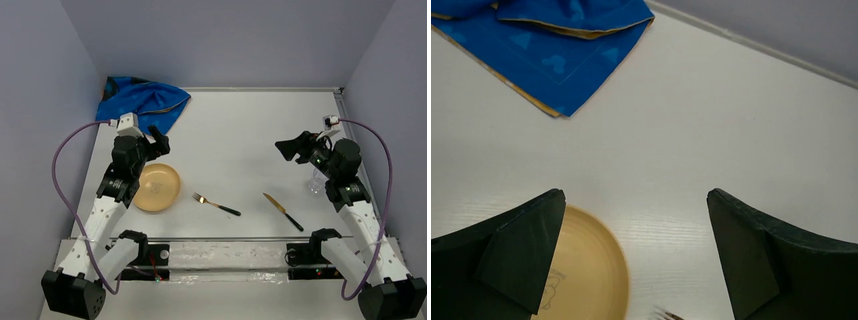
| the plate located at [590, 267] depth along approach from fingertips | 2 centimeters. |
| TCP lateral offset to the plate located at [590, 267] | Left by 6 centimeters. |
